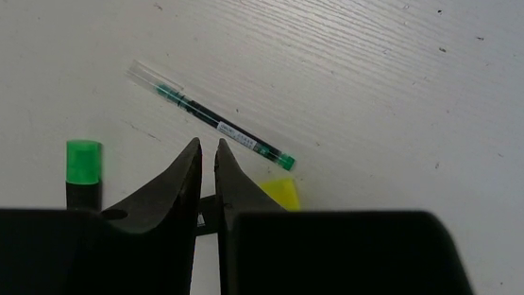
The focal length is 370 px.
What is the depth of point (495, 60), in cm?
22.5
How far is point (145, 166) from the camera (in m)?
0.287
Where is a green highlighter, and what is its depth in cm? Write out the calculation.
Location: (83, 162)
Edges: (65, 175), (101, 175)
Apparent span = 101 − 65 = 36 px
True span ≈ 2.7 cm
Distance from the camera = focal length × true span ÷ apparent span = 370 × 2.7 ÷ 36 = 27.8 cm
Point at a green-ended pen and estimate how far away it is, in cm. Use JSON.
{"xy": [214, 124], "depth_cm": 27.0}
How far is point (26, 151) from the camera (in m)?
0.315
